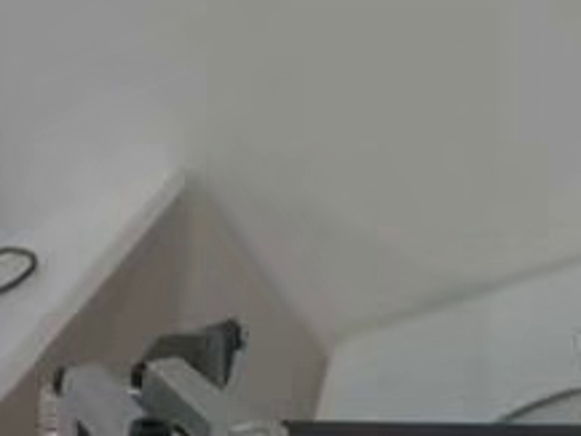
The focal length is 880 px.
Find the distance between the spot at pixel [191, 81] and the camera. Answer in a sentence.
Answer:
I'd estimate 768 millimeters.
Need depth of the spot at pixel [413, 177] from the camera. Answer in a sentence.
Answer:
It's roughly 755 millimeters from the lens.
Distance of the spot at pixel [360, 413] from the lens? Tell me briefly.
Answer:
702 millimeters.
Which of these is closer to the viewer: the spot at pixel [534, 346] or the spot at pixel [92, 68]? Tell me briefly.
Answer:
Going with the spot at pixel [534, 346].
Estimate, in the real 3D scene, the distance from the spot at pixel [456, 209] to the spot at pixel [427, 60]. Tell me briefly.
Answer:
Around 134 millimeters, point to point.
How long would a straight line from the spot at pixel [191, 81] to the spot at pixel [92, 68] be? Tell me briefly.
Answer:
About 90 millimeters, straight-line.
